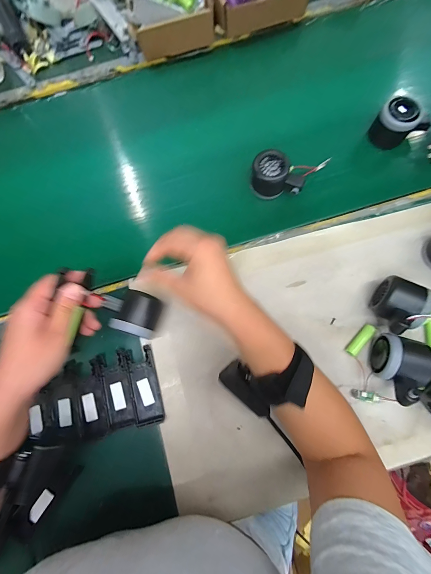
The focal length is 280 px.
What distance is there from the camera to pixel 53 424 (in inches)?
14.98

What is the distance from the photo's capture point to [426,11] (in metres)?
0.54

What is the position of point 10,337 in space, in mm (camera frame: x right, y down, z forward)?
(-191, 47, 259)

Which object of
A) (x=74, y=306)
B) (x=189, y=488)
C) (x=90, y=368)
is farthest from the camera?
(x=90, y=368)

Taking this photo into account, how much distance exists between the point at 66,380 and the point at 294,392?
1.031 ft

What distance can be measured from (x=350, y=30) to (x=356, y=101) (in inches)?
5.42

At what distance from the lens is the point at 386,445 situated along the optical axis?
14.27 inches

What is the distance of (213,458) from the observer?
1.189 ft

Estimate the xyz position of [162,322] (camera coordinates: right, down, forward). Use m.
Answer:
(-0.077, 0.052, 0.404)

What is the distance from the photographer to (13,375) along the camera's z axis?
253mm

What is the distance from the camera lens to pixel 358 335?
0.39 metres

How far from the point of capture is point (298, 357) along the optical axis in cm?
28.0

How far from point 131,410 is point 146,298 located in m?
0.16

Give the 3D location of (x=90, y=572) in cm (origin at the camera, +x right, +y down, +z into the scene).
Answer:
(-9.8, 22.3, 21.7)

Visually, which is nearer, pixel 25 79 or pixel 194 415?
pixel 194 415

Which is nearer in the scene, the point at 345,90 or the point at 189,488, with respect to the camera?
the point at 189,488

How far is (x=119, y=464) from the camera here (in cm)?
36.5

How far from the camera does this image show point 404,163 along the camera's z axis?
46.3 centimetres

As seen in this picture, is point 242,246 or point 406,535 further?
point 242,246

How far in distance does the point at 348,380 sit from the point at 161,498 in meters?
0.29

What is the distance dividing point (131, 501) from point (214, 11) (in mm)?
792

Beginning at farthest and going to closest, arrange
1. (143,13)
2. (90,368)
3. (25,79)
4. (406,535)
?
(25,79), (143,13), (90,368), (406,535)

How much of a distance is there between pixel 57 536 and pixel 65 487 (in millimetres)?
53
